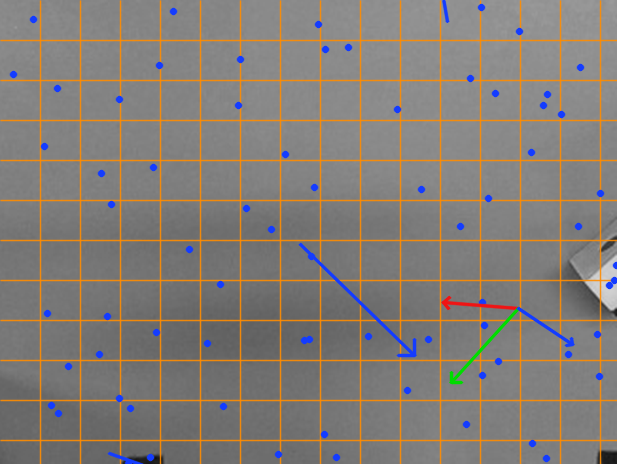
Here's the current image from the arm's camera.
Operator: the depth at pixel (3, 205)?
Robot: 70.6 cm
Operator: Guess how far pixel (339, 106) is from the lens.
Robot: 63.4 cm
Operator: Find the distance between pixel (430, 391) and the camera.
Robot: 67.3 cm
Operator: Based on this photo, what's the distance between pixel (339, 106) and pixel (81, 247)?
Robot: 26.6 cm
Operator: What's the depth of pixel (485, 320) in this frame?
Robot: 65.0 cm
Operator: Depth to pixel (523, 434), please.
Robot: 66.6 cm
